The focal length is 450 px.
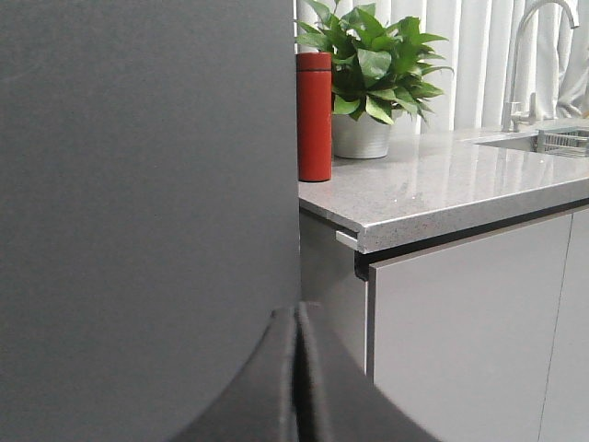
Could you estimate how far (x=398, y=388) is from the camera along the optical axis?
76.4 cm

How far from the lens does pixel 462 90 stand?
1.75 m

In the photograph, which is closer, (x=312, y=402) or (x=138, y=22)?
(x=312, y=402)

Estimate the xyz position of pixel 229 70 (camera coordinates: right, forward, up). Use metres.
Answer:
(-0.066, 0.482, 0.148)

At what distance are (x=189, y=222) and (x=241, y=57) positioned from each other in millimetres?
185

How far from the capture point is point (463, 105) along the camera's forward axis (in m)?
1.76

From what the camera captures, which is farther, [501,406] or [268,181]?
[501,406]

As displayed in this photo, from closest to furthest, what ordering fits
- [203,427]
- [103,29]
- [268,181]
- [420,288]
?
[203,427] < [103,29] < [268,181] < [420,288]

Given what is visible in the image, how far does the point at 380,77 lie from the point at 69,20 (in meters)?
0.79

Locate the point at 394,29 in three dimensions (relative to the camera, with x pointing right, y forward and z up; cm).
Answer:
(25.9, 115.0, 45.7)

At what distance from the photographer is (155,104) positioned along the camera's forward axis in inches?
17.07

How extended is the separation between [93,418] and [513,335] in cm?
78.4

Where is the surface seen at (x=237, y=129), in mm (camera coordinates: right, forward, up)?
(-59, 501, 89)

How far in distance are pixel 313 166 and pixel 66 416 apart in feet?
2.07

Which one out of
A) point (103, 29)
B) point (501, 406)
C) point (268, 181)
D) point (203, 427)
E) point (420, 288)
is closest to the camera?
point (203, 427)

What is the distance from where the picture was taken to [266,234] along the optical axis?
554 mm

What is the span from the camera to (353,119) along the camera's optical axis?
44.06 inches

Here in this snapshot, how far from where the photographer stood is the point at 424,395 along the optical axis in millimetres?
803

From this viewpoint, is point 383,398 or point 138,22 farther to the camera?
point 138,22

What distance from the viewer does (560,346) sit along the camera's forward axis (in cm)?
100.9

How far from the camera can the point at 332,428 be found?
2.52 inches

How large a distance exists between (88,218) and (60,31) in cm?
15.7

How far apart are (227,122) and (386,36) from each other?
2.498 ft
